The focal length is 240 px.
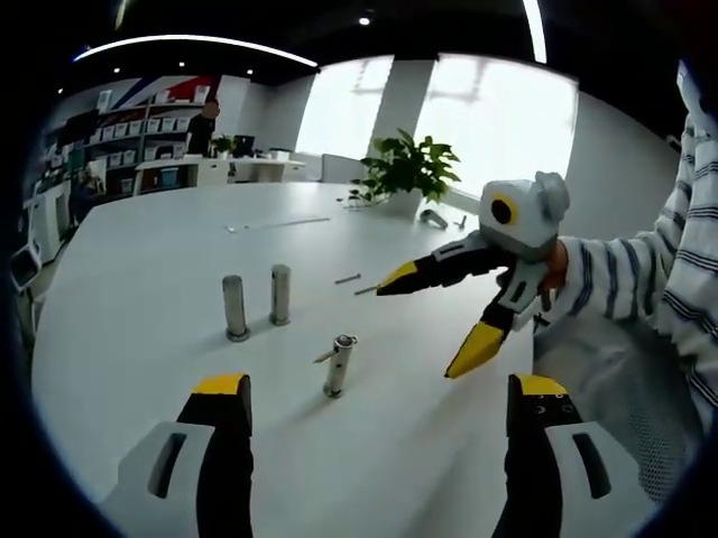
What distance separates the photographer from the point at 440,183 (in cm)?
98.4

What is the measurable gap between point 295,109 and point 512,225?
16.950 feet

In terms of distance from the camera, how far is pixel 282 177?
299.8 centimetres

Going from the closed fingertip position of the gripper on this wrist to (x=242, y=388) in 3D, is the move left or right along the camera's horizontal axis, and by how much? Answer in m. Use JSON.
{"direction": "left", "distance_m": 0.062}

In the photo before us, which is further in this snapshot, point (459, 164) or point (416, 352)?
point (459, 164)

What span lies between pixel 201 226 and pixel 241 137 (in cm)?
361.7

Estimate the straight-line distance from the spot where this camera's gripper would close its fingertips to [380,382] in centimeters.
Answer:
10.7

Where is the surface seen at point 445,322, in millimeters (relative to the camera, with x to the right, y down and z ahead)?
(104, 70, 333)

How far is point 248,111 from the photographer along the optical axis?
3982 millimetres

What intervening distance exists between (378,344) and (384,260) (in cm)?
24.7

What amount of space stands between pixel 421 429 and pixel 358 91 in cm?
408.0

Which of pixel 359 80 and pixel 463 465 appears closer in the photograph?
pixel 463 465

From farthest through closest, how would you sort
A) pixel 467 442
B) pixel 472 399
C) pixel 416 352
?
pixel 416 352 > pixel 472 399 > pixel 467 442

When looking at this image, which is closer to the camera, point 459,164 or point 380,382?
point 380,382

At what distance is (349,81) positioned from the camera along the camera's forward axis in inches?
115.85

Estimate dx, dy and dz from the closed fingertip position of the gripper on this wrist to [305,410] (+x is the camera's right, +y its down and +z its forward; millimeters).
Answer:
(-60, 53, 49)

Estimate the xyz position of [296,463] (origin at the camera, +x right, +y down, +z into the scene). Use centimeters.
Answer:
(-5.5, 13.3, 12.1)

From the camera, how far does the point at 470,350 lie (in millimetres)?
150

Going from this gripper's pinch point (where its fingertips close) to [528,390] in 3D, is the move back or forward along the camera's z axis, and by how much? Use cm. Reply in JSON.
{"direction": "back", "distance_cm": 3.8}

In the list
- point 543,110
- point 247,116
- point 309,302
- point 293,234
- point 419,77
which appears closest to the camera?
point 309,302

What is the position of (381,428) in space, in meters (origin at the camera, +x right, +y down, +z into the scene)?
(0.006, 0.127, 0.166)

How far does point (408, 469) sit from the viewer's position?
13.5cm

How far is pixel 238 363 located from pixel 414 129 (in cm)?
305.7

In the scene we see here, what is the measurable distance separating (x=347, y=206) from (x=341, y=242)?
0.407 meters

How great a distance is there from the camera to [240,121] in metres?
3.969

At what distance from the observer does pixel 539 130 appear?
5.622 feet

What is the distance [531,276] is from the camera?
17.7cm
